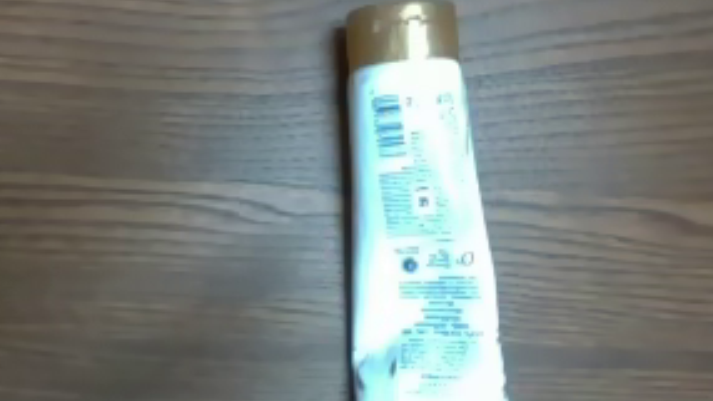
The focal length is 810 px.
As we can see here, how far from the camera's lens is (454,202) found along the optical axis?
0.335 meters

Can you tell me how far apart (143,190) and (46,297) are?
0.063 metres

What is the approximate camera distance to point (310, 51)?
36.9cm

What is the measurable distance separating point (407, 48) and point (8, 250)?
0.191 meters

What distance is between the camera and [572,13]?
0.391 meters

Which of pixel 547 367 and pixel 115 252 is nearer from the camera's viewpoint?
pixel 115 252

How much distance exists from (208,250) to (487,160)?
0.135m

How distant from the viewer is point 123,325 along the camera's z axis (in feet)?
1.156

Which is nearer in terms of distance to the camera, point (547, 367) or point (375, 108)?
point (375, 108)

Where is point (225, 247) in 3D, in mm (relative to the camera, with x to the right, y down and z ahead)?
(-59, 21, 361)

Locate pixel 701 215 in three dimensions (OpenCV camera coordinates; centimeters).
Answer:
(16.7, 0.7, 39.9)

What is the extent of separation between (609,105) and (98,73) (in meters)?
0.238

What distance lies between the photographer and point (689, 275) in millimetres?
397

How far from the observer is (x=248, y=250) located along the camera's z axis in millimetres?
362

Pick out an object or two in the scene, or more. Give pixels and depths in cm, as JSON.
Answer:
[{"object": "gold cap", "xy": [405, 33], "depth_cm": 33.2}]

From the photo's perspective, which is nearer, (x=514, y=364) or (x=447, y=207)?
(x=447, y=207)

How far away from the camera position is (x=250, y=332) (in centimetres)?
36.2

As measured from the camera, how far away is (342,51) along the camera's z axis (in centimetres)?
37.1
